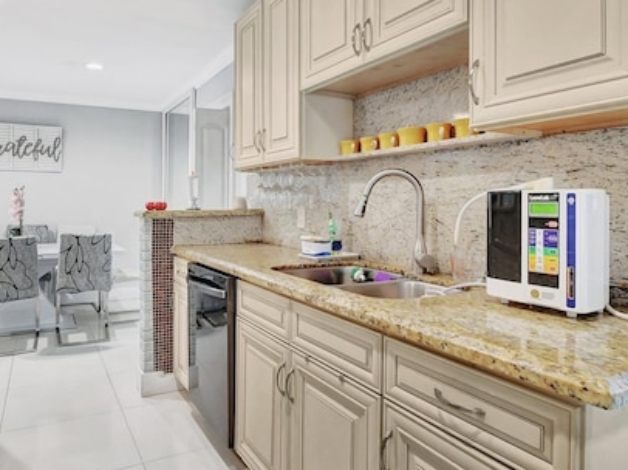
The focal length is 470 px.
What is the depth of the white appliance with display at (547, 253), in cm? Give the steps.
Opposite edges: (569, 189), (569, 316)
Physical size ≈ 30.9 cm
Size in the image = 316 - 189 = 127 px
Distance from the camera = focal length × physical size / size in the image = 470 × 30.9 / 127 = 114.4 cm
